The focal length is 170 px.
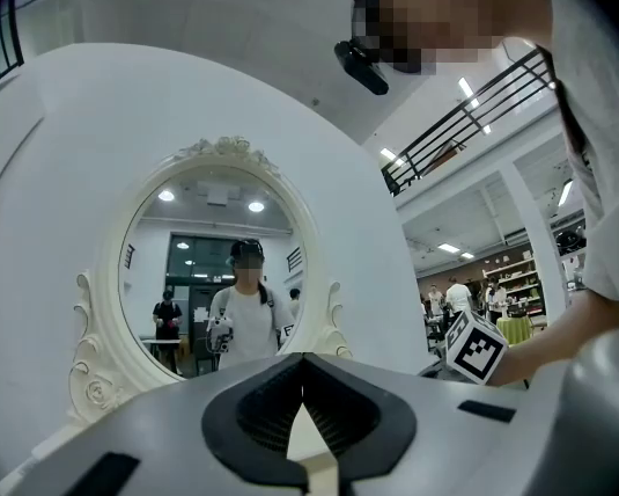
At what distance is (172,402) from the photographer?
0.039 meters

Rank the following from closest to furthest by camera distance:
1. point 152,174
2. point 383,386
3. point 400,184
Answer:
1. point 383,386
2. point 152,174
3. point 400,184

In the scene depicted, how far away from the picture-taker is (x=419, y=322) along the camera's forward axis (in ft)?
2.375

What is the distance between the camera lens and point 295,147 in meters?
0.662

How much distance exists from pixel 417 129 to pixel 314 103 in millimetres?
2475

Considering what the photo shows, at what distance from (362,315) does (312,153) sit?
66.9cm

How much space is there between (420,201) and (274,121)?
2.664 m

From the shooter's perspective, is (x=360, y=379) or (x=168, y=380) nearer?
(x=360, y=379)

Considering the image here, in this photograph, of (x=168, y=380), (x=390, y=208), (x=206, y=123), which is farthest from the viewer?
(x=390, y=208)

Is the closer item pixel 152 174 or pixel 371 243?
pixel 152 174

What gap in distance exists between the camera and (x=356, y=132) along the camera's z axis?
12.614ft

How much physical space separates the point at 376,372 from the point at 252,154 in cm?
56.8

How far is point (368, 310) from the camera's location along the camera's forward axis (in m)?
0.537

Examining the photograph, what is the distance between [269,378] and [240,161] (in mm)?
546

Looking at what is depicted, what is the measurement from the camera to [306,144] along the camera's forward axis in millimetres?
720

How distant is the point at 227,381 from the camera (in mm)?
62

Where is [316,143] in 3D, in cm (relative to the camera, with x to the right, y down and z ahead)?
(3.7, -50.1, 77.7)

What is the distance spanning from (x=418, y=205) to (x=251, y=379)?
10.368 feet

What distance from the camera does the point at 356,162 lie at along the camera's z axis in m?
0.948

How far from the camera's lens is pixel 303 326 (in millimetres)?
386

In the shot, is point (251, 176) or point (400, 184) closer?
point (251, 176)

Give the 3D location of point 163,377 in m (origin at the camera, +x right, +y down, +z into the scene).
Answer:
(-0.271, 0.235, 0.210)

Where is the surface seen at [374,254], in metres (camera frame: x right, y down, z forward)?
(0.257, 0.023, 0.672)
